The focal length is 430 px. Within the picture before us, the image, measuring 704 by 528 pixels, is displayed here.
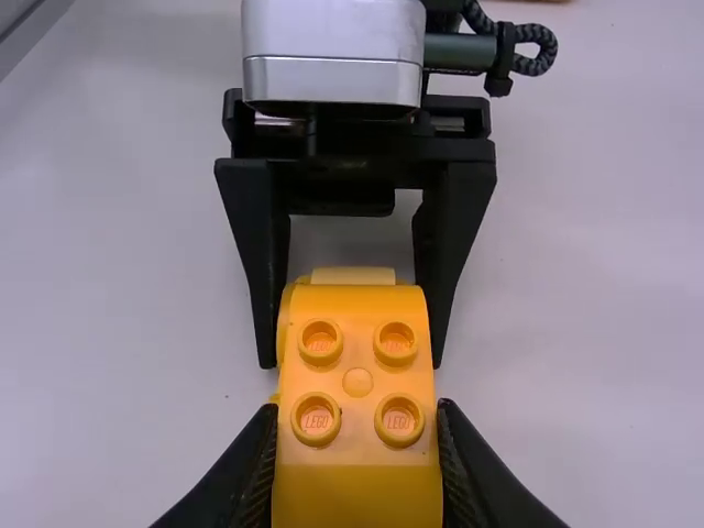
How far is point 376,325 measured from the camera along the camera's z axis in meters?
0.10

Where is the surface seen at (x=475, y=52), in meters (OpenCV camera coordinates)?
(0.036, -0.063, 0.125)

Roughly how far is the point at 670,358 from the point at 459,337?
96 millimetres

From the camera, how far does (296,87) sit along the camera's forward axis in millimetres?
105

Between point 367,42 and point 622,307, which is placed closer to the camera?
point 367,42

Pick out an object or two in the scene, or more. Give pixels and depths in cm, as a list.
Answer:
- block [358,380]: 9.2 cm

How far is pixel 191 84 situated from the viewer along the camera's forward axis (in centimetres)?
30.0

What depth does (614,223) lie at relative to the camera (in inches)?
9.42

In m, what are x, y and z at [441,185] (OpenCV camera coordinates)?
(0.032, -0.030, 0.156)

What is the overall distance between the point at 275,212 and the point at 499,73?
0.09 meters

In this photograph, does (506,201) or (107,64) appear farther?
(107,64)

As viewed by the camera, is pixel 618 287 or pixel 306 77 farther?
pixel 618 287

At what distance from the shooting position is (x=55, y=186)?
0.777 feet

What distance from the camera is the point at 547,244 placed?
0.749ft

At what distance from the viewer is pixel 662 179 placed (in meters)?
0.26

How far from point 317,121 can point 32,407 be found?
0.16 metres

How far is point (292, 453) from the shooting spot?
0.09m

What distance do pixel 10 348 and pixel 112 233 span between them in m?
0.07
